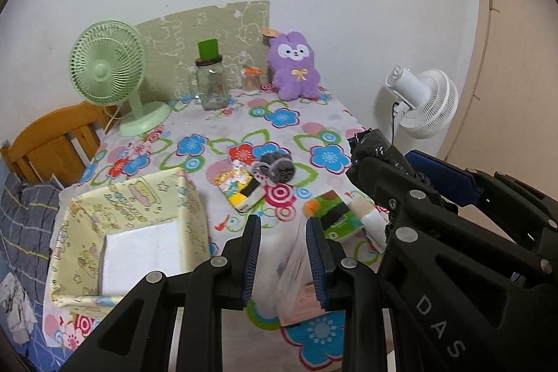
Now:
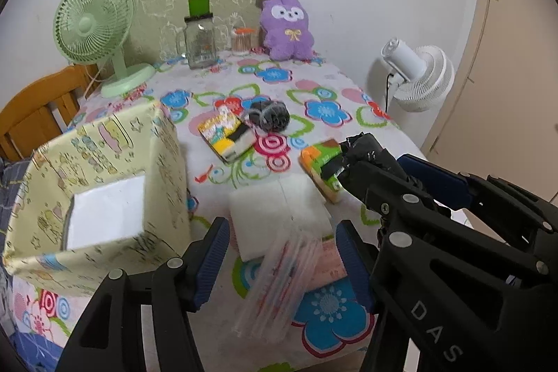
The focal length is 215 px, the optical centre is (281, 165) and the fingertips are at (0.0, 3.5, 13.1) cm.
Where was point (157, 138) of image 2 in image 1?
[184, 208]
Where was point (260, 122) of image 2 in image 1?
[269, 174]
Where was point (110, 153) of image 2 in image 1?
[141, 207]
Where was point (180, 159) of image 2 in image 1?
[201, 212]
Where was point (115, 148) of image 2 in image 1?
[145, 203]
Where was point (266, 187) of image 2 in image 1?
[275, 235]
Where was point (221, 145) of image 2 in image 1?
[236, 199]
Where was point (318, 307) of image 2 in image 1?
[313, 332]
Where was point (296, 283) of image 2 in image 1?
[295, 314]
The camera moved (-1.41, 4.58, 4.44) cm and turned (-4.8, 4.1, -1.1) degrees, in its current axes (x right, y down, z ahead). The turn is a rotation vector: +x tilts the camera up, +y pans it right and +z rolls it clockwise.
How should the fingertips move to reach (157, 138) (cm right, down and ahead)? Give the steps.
Same point in image 1: (184, 208)
Lens distortion: too large to triangulate
Depth by eye ≈ 14.8 cm
Right of the camera ≈ -9.7 cm
Down from the camera ≈ -2.1 cm
From the fingertips = (right, down, depth) − fingertips = (-9.7, -2.1, 14.8) − (0.0, 3.5, 13.1) = (-9.7, -5.6, 1.7) cm
Between the fingers? no
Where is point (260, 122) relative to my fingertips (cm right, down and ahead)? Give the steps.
Same point in image 1: (269, 174)
Lens distortion: small
Corrected for the turn = (269, 174) rotated by (4.8, -4.1, 1.1) degrees = (253, 156)
Disparity in y = 156 − 122 = 34 px
Pixels from centre = 156 − 165 = -9 px
Depth = (focal length × move down − pixels from centre × move ahead) ÷ disparity = (215 × 4.58 − (-9) × 4.44) ÷ 34 = (984.7 − (-39.96)) ÷ 34 = 1024.66 ÷ 34 = 30.1 cm
Right of the camera = (x − centre x) × depth ÷ focal length = (260 − 281) × 30.1 ÷ 215 = -2.9 cm
Down from the camera = (y − centre y) × depth ÷ focal length = (122 − 165) × 30.1 ÷ 215 = -6.0 cm
From the fingertips = (right, down, depth) − fingertips = (-2.9, -6.0, 30.1) − (0.0, 3.5, 13.1) = (-2.9, -9.5, 17.0) cm
Between the fingers? no
